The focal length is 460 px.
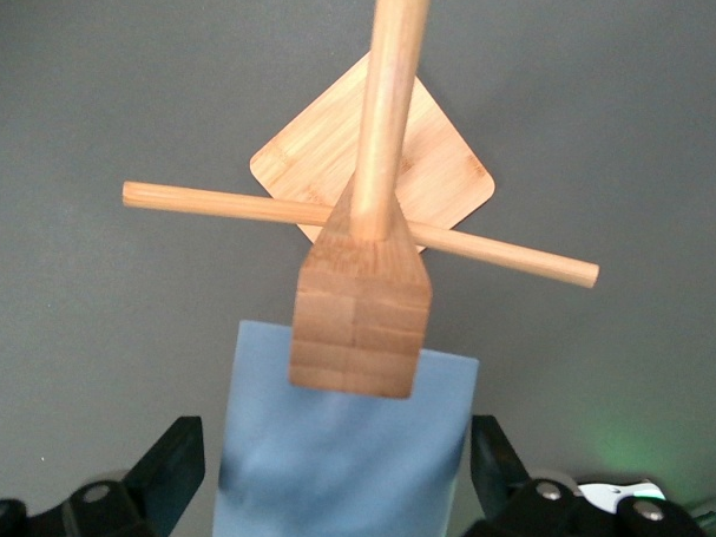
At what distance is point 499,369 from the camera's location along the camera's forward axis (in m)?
0.458

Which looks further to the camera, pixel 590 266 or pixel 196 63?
pixel 196 63

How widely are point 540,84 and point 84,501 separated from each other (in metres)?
0.412

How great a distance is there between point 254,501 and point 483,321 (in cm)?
35.5

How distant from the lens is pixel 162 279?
0.441 metres

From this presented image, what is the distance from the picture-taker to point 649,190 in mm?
405

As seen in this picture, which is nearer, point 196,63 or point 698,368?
point 196,63

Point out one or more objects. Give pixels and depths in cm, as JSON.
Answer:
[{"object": "blue cup", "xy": [343, 458], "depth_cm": 12.0}]

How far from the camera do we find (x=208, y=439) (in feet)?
1.604

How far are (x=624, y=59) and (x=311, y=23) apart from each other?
0.262m

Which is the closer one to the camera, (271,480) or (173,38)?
(271,480)

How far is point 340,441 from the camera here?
0.119 m

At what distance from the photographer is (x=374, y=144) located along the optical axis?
9.4 cm

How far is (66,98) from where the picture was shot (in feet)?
1.301

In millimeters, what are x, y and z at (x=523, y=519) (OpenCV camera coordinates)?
(35, 53, 95)

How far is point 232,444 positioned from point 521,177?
356 mm

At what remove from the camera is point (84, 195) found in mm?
420

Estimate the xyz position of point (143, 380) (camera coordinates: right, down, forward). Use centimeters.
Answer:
(-22.3, 11.7, 47.2)
